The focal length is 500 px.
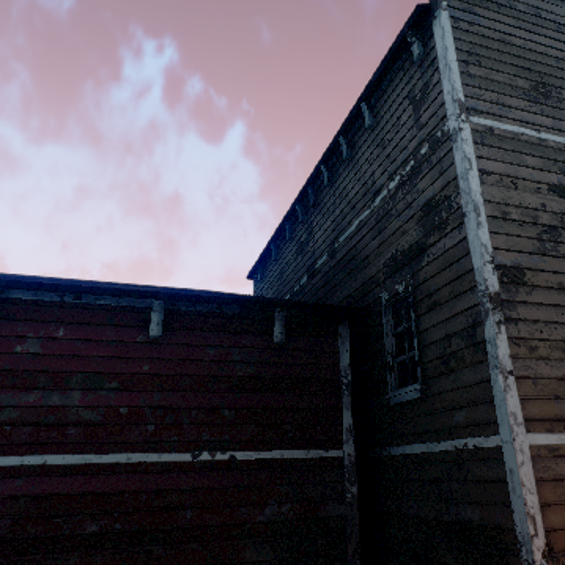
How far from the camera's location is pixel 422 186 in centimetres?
708

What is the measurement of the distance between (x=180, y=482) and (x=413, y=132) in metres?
5.90

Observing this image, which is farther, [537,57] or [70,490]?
[537,57]

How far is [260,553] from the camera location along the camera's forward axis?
267 inches

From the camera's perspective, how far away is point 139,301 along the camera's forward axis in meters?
7.37

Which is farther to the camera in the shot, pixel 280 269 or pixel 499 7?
pixel 280 269

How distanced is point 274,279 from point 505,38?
9.42 meters

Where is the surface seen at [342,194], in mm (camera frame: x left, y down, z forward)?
(-1274, -1854, 10243)

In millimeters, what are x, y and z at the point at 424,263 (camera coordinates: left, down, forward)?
(-1997, -282, 6872)

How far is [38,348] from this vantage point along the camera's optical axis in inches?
270

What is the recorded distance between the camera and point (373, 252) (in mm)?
8542

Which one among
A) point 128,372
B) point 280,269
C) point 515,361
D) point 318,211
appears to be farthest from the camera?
point 280,269

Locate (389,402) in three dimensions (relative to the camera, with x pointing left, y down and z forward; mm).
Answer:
(-1628, 1754, 7555)

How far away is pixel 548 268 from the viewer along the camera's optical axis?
19.3ft

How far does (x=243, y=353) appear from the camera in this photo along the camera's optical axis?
24.8 feet

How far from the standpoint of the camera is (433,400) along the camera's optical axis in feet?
21.1

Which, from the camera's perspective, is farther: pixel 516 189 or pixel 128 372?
pixel 128 372

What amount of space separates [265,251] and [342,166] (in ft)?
18.9

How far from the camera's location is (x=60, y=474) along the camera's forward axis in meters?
6.48

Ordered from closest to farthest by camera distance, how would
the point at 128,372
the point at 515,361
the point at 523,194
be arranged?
1. the point at 515,361
2. the point at 523,194
3. the point at 128,372

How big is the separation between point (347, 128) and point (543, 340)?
598 centimetres

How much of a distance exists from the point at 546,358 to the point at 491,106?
3.50 m

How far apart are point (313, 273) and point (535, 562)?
7640mm
